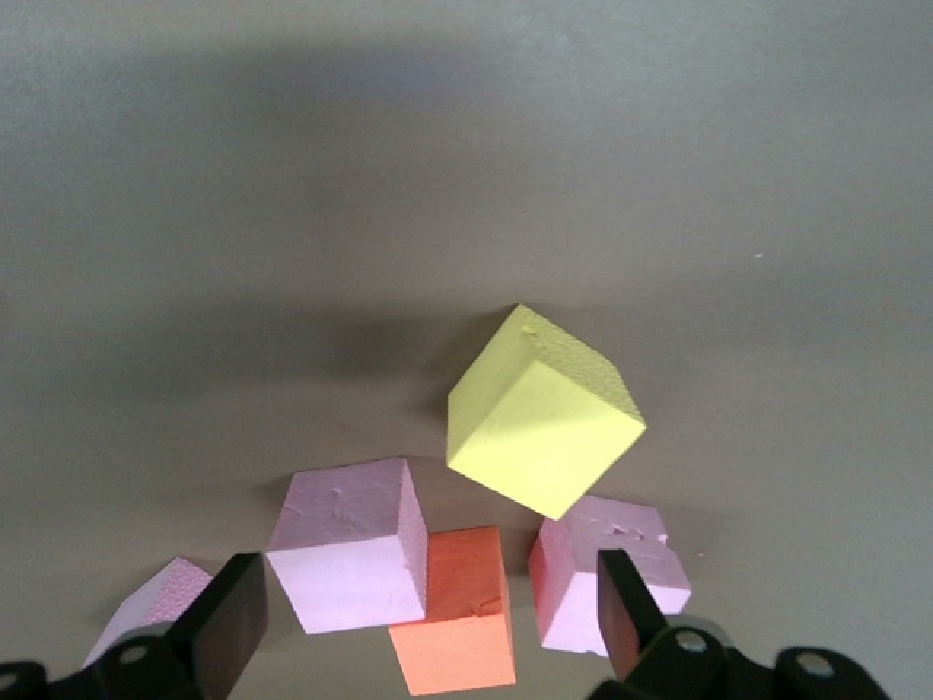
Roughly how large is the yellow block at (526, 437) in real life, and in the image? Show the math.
Actual size ≈ 8.2 cm
Edges: (489, 487), (593, 350)
Size in the image = √((593 - 489)² + (487 - 350)²) = 172 px
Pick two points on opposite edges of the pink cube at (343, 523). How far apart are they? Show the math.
Actual size ≈ 8.1 cm
Edges: (335, 468), (359, 625)
Size in the image = √((359 - 335)² + (625 - 468)²) = 159 px
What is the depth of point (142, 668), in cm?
9.8
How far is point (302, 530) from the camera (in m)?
0.273
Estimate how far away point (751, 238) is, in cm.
25.6
